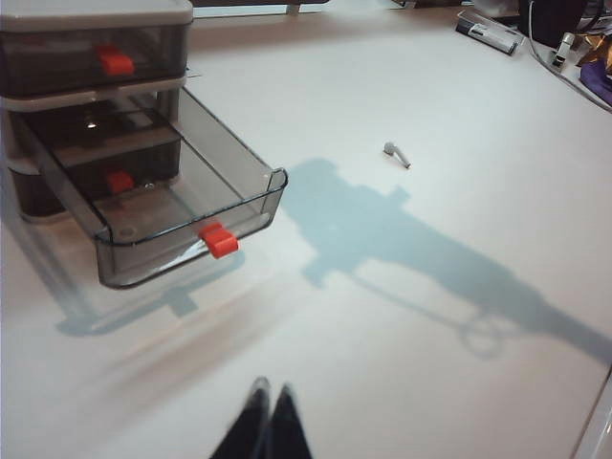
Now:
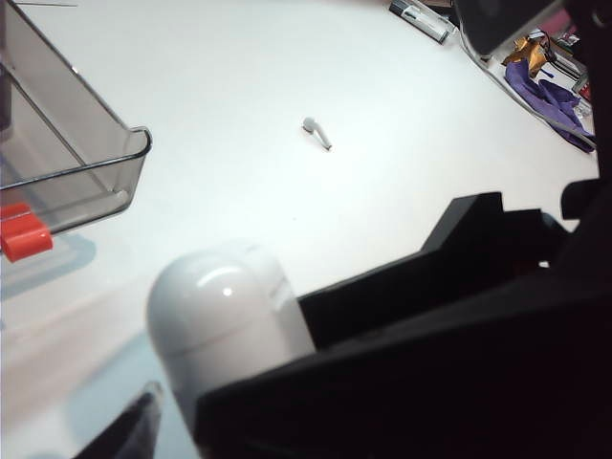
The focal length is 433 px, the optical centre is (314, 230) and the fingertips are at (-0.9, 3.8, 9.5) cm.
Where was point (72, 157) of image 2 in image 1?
[233, 194]
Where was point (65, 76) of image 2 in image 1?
[224, 135]
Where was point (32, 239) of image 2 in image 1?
[228, 243]
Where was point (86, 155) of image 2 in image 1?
[243, 192]
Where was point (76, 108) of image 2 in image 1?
[233, 158]
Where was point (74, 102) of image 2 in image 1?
[232, 154]
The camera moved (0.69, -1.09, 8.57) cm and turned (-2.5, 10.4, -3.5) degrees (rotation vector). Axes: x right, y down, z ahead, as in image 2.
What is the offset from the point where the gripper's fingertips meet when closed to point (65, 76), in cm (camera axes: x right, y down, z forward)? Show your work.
Same point in image 1: (224, 135)
Lens distortion: small
With the camera's turn undone = (224, 135) rotated by (2.5, -10.4, 3.5) degrees = (143, 101)
Parallax in x = 143 - 65 = 78 px
Pixels from centre = 143 - 314 = -171 px
Depth = (focal length * move right - pixels from centre * move ahead) / parallax = (433 * 0.69 - (-171) * 8.57) / 78 = (298.77 - (-1465.47)) / 78 = 1764.24 / 78 = 22.6 cm
Right of the camera: about -12.8 cm
Down from the camera: about -8.0 cm
From the fingertips = (right, down, depth) - fingertips = (-12.8, -8.0, 22.6) - (-0.9, 3.8, 9.5) = (-11.9, -11.8, 13.1) cm
If I closed now, would that point be between the fingertips? no
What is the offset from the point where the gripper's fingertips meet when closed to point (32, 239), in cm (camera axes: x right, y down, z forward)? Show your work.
Same point in image 1: (228, 243)
Lens distortion: small
With the camera's turn undone = (228, 243) rotated by (2.5, -10.4, 3.5) degrees = (142, 216)
Parallax in x = 142 - 32 = 110 px
Pixels from centre = 142 - 314 = -172 px
Depth = (focal length * move right - pixels from centre * move ahead) / parallax = (433 * 0.69 - (-172) * 8.57) / 110 = (298.77 - (-1474.04)) / 110 = 1772.81 / 110 = 16.1 cm
Right of the camera = (x - centre x) * depth / focal length = (32 - 314) * 16.1 / 433 = -10.5 cm
Down from the camera = (y - centre y) * depth / focal length = (239 - 230) * 16.1 / 433 = 0.3 cm
From the fingertips = (right, down, depth) - fingertips = (-10.5, 0.3, 16.1) - (-0.9, 3.8, 9.5) = (-9.6, -3.5, 6.6) cm
If I closed now, would that point be between the fingertips? no
